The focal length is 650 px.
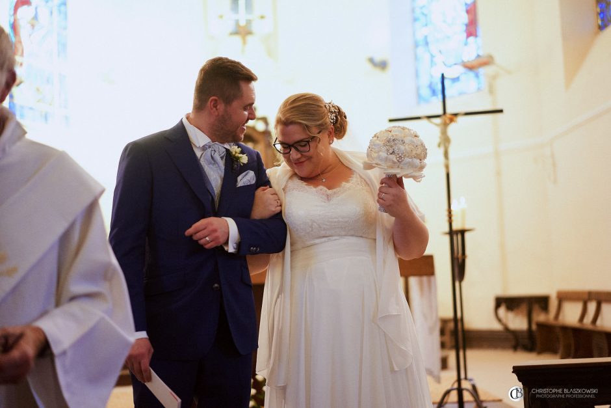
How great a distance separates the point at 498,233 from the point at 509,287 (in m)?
0.89

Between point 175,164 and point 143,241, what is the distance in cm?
33

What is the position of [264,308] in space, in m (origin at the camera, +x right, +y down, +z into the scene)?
(-0.19, 0.49, 3.06)

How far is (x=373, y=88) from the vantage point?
1198 cm

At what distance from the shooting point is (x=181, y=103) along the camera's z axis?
11898mm

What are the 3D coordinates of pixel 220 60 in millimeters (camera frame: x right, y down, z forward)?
(-358, -601, 2721)

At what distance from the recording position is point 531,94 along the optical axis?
10312mm

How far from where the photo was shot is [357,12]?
1217 centimetres

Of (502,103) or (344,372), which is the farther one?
(502,103)

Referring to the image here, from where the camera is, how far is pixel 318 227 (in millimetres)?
2883

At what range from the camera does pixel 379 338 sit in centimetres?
279

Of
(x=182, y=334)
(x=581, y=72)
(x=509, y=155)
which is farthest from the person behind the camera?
(x=509, y=155)

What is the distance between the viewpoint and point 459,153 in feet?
36.4

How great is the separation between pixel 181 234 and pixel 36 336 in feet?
3.77

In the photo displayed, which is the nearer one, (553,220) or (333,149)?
(333,149)

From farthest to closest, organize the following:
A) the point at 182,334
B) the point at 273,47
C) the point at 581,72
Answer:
the point at 273,47 → the point at 581,72 → the point at 182,334

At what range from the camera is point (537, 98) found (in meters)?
10.3

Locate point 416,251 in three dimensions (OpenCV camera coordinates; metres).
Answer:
(0.50, 0.21, 2.89)

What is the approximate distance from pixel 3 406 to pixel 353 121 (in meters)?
10.8

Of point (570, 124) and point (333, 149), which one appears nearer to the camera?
point (333, 149)

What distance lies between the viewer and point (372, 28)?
1209 cm

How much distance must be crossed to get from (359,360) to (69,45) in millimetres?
9379

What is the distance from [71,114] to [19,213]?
962 centimetres
